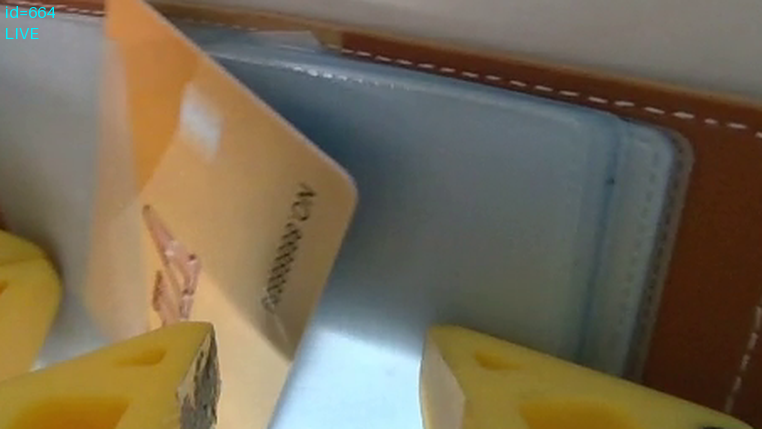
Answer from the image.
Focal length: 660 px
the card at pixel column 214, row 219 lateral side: Left.
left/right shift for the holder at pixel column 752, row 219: 4.6 cm right.
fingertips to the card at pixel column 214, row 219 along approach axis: 1.4 cm.
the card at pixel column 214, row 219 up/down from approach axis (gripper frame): 1.3 cm up.
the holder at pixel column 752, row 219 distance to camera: 7.1 cm.
